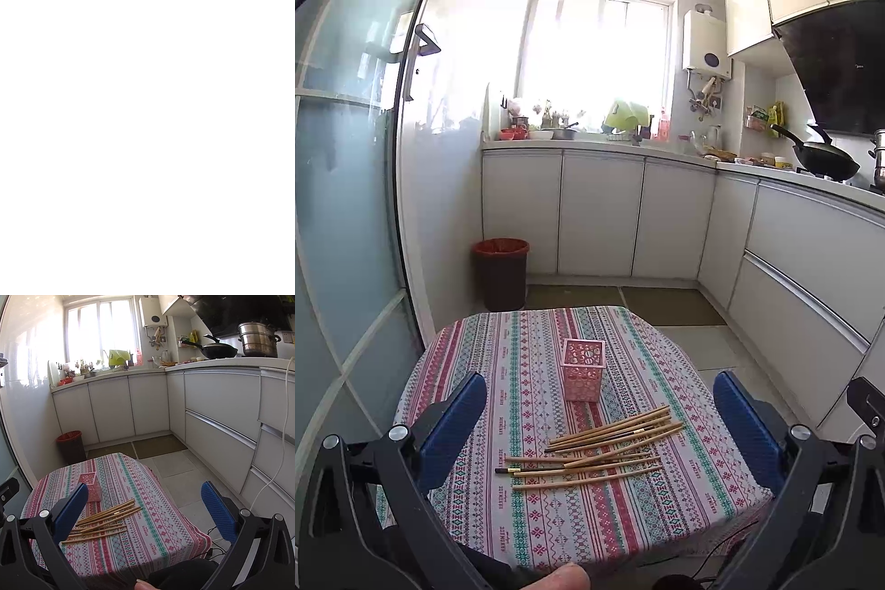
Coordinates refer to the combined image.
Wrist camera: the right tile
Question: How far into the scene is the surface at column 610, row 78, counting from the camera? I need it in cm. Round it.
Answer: approximately 153 centimeters

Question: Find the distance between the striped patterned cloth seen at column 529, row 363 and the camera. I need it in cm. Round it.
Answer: approximately 60 centimeters

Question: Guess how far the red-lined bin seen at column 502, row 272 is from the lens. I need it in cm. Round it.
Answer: approximately 116 centimeters

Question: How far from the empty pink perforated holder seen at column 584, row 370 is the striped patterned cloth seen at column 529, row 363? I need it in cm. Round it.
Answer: approximately 18 centimeters

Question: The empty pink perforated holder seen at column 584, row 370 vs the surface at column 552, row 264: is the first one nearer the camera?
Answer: yes

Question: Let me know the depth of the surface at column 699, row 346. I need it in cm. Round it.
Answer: approximately 112 centimeters

